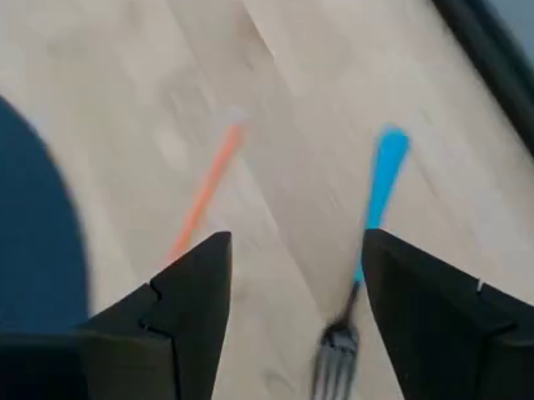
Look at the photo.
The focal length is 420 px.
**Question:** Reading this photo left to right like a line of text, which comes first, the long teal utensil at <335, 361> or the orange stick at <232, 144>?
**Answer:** The orange stick.

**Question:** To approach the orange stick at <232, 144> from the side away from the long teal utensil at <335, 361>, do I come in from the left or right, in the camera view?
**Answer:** Left.

